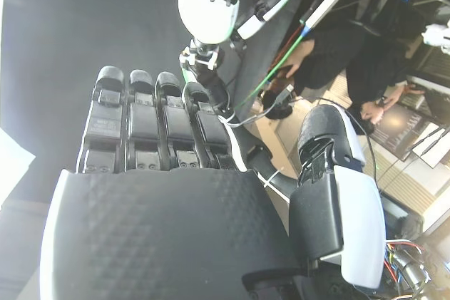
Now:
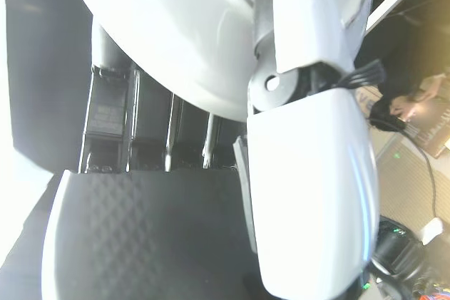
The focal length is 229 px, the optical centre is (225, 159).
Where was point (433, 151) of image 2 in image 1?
[401, 155]
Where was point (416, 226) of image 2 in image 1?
hidden
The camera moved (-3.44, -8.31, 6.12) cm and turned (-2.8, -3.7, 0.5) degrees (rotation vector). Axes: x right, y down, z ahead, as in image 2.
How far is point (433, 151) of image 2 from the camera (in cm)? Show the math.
In image 1: (401, 155)
Lens distortion: too large to triangulate
Estimated depth ≈ 186.6 cm
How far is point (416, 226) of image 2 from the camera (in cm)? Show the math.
In image 1: hidden, so can't triangulate
Estimated depth ≈ 194.2 cm
